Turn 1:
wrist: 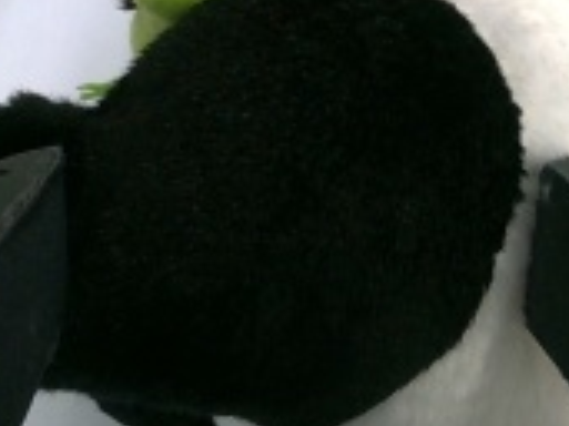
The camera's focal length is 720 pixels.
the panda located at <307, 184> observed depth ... 9.0 cm
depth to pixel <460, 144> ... 9.3 cm
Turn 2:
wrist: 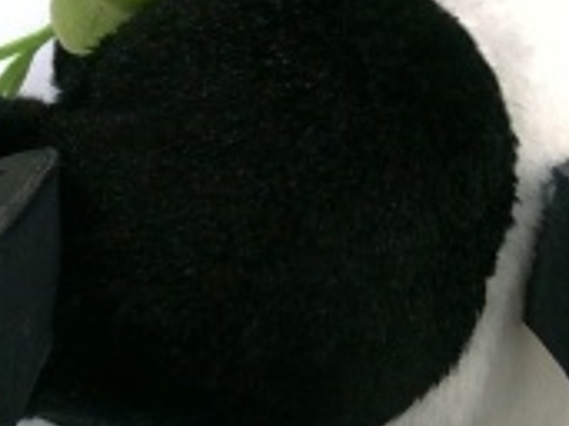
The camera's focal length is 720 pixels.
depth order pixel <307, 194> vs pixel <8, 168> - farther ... pixel <307, 194>
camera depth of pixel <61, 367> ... 9.2 cm
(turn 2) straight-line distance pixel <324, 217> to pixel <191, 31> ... 3.4 cm
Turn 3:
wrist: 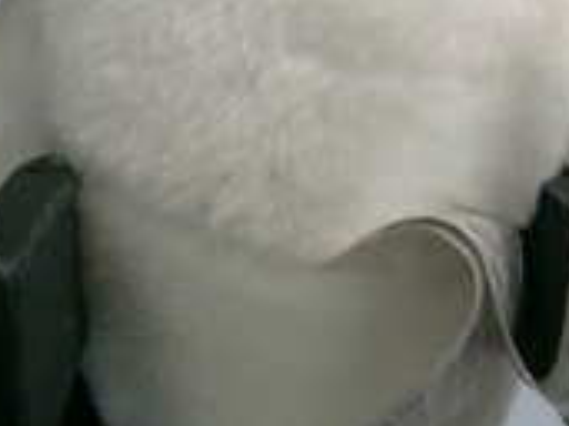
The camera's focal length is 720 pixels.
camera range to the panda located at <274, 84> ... 9.0 cm
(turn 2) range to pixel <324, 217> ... 10.6 cm
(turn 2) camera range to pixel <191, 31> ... 10.7 cm
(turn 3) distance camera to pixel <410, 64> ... 8.9 cm
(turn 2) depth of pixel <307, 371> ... 9.0 cm
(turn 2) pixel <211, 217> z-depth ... 10.6 cm
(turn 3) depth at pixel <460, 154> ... 9.0 cm
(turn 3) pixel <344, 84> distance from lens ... 9.0 cm
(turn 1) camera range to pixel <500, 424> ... 10.0 cm
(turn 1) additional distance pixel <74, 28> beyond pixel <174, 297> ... 17.5 cm
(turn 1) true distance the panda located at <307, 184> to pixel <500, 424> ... 4.2 cm
